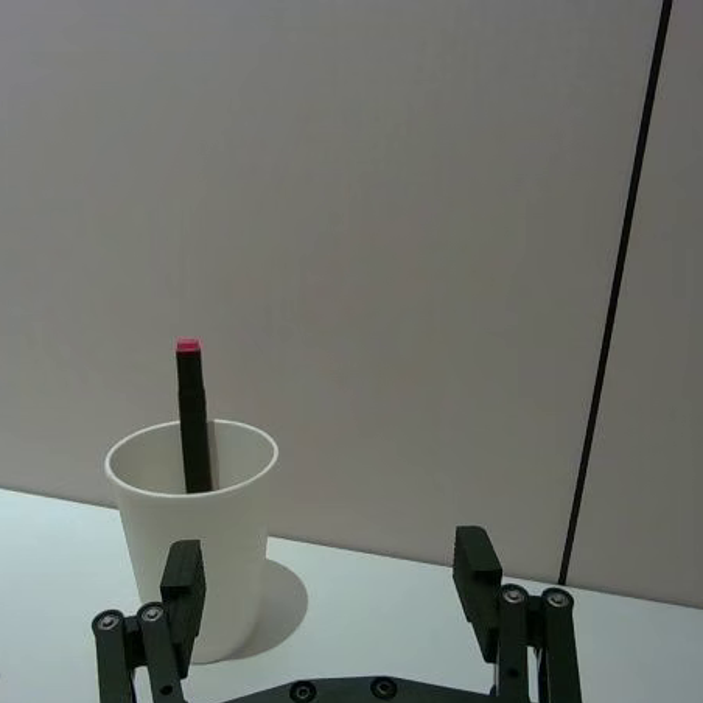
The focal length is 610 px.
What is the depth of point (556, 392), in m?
0.357
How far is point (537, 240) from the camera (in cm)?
32.9
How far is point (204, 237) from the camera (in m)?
0.381
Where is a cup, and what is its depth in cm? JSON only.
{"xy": [143, 465], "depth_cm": 34.4}
